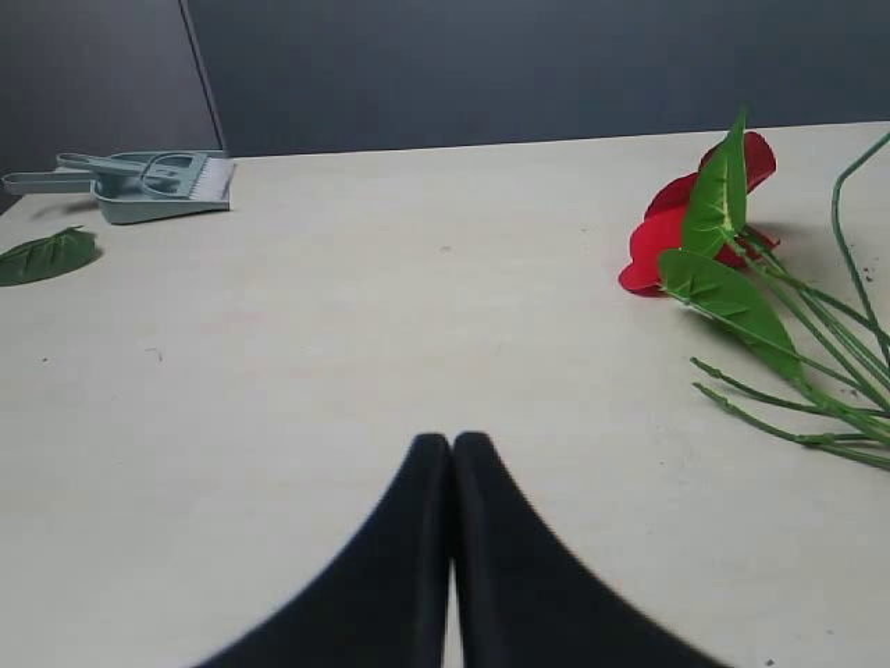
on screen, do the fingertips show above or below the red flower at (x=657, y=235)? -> below
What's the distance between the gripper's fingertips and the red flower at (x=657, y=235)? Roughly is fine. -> about 356 mm
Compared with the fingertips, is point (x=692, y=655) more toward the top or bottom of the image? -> bottom
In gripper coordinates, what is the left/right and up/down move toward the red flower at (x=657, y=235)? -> right 136 mm and down 42 mm
